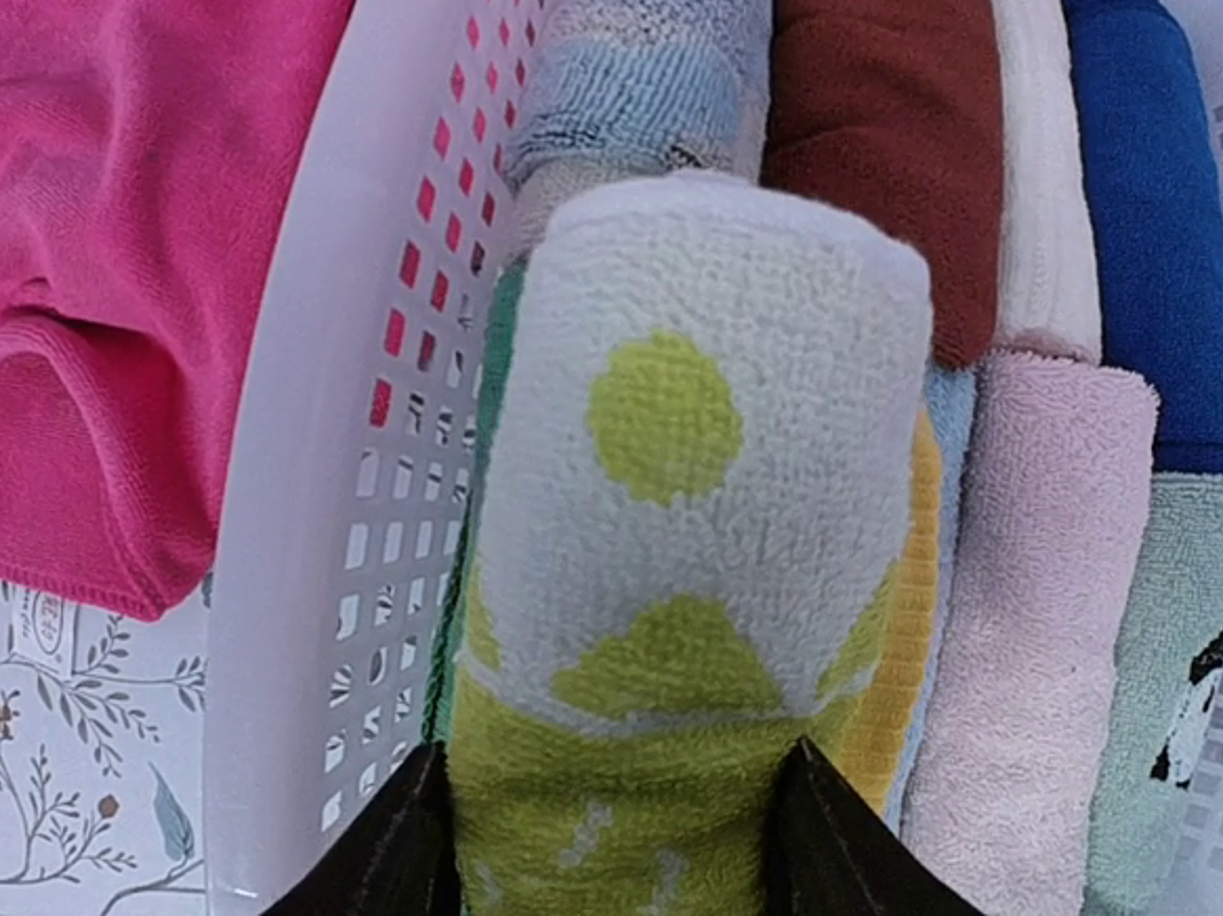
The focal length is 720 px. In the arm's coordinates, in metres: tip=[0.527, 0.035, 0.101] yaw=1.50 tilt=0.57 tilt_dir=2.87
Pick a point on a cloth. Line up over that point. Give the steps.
Cloth: pixel (883, 129)
Where the gripper would land: (610, 774)
Gap right in the picture ≈ 0.065 m
Gap up in the picture ≈ 0.115 m
Picture right, in the arm's axes = (cos(yaw), sin(yaw)) = (cos(1.50), sin(1.50)) = (0.071, 0.997)
Picture up, in the arm's axes = (-sin(yaw), cos(yaw)) = (-0.997, 0.071)
Move = gap right × picture right + gap up × picture up = 0.065 × (0.071, 0.997) + 0.115 × (-0.997, 0.071) = (-0.110, 0.073) m
New position = tip + move = (0.527, 0.035) + (-0.110, 0.073) = (0.417, 0.108) m
Length of the move = √((-0.110)² + 0.073²) = 0.132 m
Lined up before moving (within 0.02 m)? 0.132 ≥ 0.02, so no
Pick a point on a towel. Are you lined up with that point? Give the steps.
Towel: pixel (1055, 475)
Where the gripper would land: (610, 774)
Gap right in the picture ≈ 0.100 m
Gap up in the picture ≈ 0.039 m
Picture right, in the arm's axes = (cos(yaw), sin(yaw)) = (cos(1.50), sin(1.50)) = (0.071, 0.997)
Picture up, in the arm's axes = (-sin(yaw), cos(yaw)) = (-0.997, 0.071)
Move = gap right × picture right + gap up × picture up = 0.100 × (0.071, 0.997) + 0.039 × (-0.997, 0.071) = (-0.032, 0.102) m
New position = tip + move = (0.527, 0.035) + (-0.032, 0.102) = (0.495, 0.137) m
Length of the move = √((-0.032)² + 0.102²) = 0.107 m
Lined up (within 0.02 m)? 0.107 ≥ 0.02, so no
